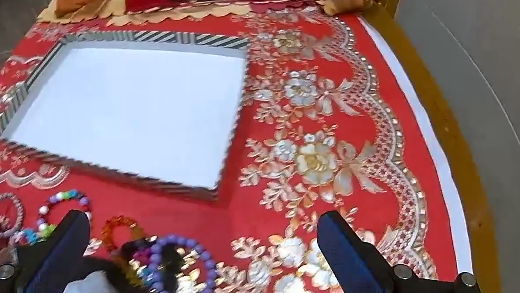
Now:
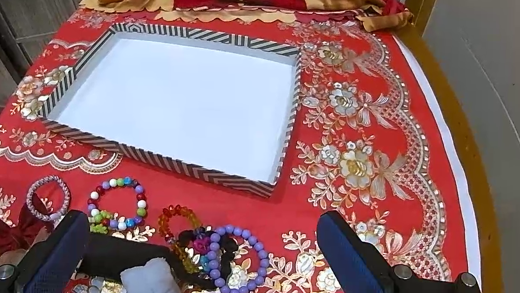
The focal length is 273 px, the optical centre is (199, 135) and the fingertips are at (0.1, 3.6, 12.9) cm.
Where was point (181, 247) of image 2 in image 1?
[124, 259]
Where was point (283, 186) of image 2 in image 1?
[230, 190]
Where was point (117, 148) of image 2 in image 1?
[65, 161]
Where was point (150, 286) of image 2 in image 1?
out of view
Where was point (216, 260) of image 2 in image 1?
[158, 272]
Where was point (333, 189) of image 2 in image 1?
[289, 188]
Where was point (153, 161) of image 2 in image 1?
[97, 171]
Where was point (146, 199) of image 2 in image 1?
[91, 211]
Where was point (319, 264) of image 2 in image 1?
[275, 272]
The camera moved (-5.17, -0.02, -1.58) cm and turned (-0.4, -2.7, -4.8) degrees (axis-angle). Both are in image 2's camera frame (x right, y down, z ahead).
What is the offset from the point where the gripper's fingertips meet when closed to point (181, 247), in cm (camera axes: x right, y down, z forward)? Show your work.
In image 1: (124, 259)
Lens distortion: too large to triangulate
Estimated depth ≈ 24.9 cm
Right of the camera ≈ -1.8 cm
Down from the camera ≈ 10.8 cm
Offset = (right, down, depth) - fingertips = (-1.8, 10.8, 24.9) - (0.1, 3.6, 12.9) = (-1.9, 7.2, 12.0) cm
Between the fingers? no
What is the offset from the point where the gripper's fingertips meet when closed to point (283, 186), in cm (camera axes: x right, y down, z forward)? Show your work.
In image 1: (230, 190)
Lens distortion: too large to triangulate
Estimated depth ≈ 28.9 cm
Right of the camera ≈ 9.4 cm
Down from the camera ≈ 5.7 cm
Offset = (right, down, depth) - fingertips = (9.4, 5.7, 28.9) - (0.1, 3.6, 12.9) = (9.3, 2.1, 16.0) cm
Between the fingers? no
